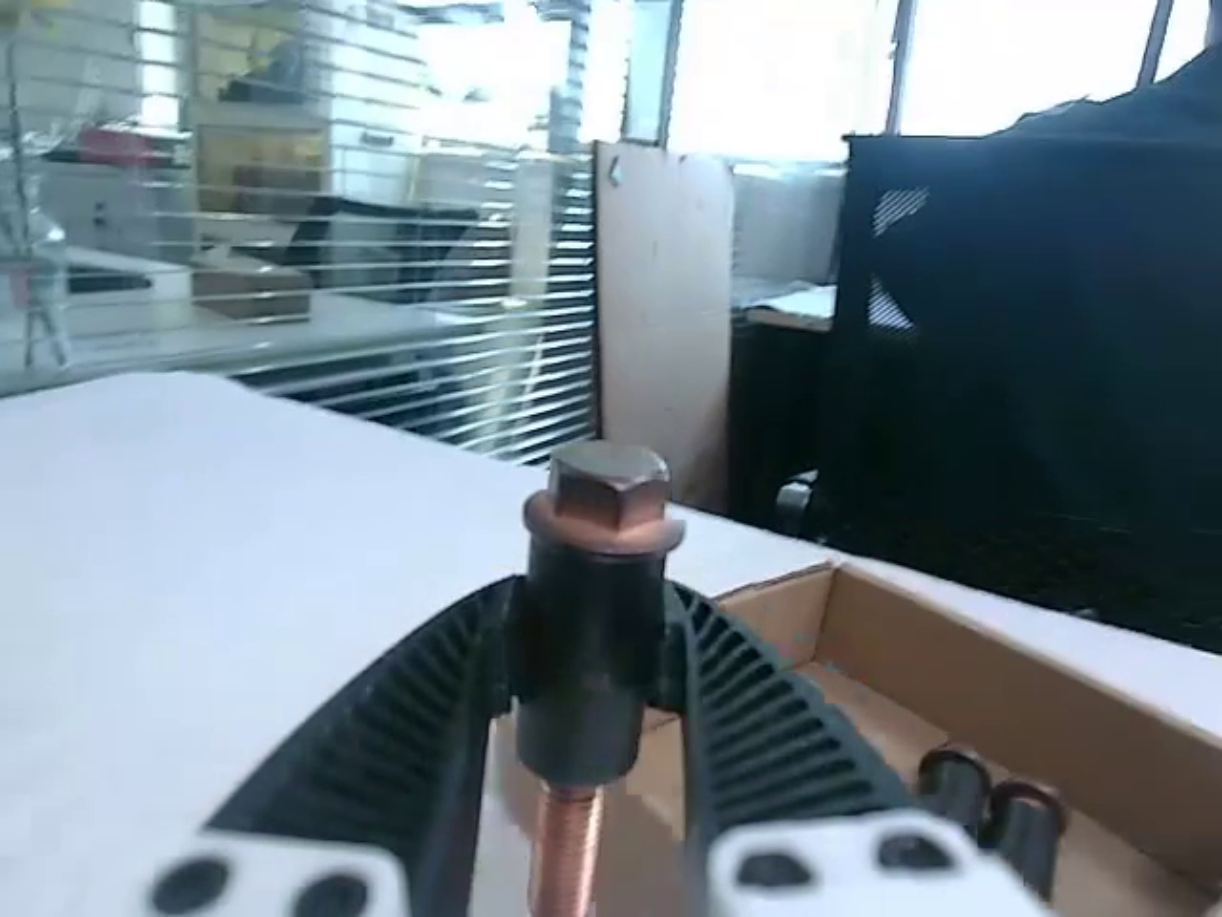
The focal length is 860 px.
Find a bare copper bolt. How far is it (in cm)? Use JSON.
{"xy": [566, 820], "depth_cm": 13.3}
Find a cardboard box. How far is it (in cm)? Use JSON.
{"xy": [923, 679], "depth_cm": 29.2}
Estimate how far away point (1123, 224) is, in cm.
58.6
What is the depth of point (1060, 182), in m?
0.60
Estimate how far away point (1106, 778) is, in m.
0.25
